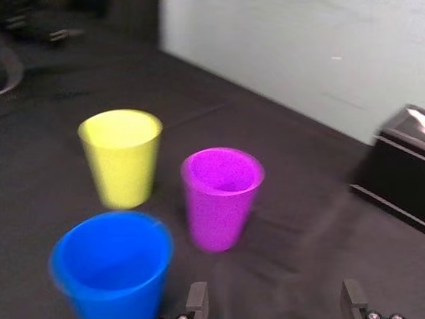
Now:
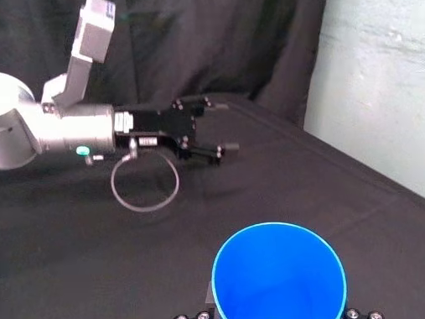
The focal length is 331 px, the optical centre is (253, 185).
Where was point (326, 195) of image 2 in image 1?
[177, 94]
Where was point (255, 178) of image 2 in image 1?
[105, 81]
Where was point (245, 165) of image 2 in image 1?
[94, 71]
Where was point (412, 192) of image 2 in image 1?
[253, 92]
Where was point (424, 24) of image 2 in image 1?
out of view
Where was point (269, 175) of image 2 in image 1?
[120, 80]
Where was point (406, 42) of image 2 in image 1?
out of view
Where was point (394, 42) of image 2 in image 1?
out of view
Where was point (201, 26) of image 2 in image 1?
out of view
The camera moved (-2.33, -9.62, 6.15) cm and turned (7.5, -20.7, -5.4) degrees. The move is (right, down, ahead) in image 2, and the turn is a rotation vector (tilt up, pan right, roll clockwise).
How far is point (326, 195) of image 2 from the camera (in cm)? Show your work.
Match in image 1: (177, 94)
Lens distortion: small
Corrected for the turn = (177, 94) rotated by (-7.5, 20.7, 5.4) degrees = (305, 140)
Parallax in y = 140 − 195 = -55 px
Pixels from centre = 140 − 185 = -45 px
Depth = (focal length × move down − pixels from centre × move ahead) / parallax = (331 × (-9.62) − (-45) × 6.15) / (-55) = (-3184.22 − (-276.75)) / (-55) = -2907.47 / (-55) = 52.9 cm
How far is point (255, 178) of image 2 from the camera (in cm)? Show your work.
Match in image 1: (105, 81)
Lens distortion: small
Corrected for the turn = (105, 81) rotated by (-7.5, 20.7, 5.4) degrees = (243, 127)
Parallax in y = 127 − 178 = -51 px
Pixels from centre = 127 − 185 = -58 px
Depth = (focal length × move down − pixels from centre × move ahead) / parallax = (331 × (-9.62) − (-58) × 6.15) / (-51) = (-3184.22 − (-356.7)) / (-51) = -2827.52 / (-51) = 55.4 cm
